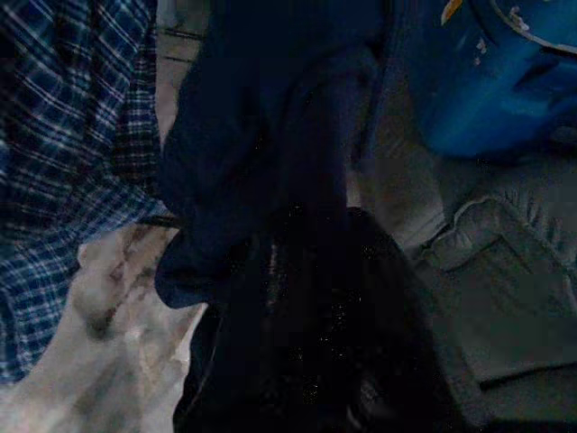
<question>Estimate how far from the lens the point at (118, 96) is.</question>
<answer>about 29.6 cm</answer>
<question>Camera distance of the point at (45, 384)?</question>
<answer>about 67.7 cm</answer>
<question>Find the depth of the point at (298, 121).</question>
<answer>about 8.8 cm</answer>
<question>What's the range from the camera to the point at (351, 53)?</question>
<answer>about 8.6 cm</answer>
